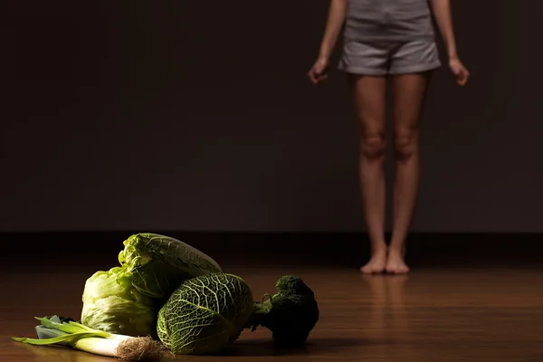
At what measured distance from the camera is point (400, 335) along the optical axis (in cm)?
349

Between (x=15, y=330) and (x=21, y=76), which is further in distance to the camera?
(x=21, y=76)

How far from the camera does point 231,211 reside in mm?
7583

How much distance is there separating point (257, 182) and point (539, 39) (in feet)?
4.97

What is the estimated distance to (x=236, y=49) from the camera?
24.7ft

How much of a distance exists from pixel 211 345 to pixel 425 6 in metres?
2.63

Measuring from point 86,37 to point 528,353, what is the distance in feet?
15.5

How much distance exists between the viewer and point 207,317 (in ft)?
10.0

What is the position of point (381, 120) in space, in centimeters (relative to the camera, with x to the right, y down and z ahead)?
(39, -21, 551)

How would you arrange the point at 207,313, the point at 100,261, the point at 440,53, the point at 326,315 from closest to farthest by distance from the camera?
the point at 207,313
the point at 326,315
the point at 100,261
the point at 440,53

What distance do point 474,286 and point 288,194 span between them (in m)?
2.72

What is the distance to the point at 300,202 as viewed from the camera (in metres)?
7.54

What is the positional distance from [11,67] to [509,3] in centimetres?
242

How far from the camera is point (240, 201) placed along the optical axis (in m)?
7.58

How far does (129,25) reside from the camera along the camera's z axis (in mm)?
7539

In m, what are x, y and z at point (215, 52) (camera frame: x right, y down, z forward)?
(-0.27, -0.62, 7.53)

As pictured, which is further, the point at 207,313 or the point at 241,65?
the point at 241,65

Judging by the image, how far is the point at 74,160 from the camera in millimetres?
7594

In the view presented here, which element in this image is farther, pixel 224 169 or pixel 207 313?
pixel 224 169

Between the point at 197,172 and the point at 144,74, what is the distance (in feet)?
1.77

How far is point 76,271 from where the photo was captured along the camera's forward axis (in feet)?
17.9

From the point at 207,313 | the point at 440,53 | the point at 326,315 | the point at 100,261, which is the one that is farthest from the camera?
the point at 440,53

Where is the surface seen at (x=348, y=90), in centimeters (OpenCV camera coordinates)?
(37, -43, 752)
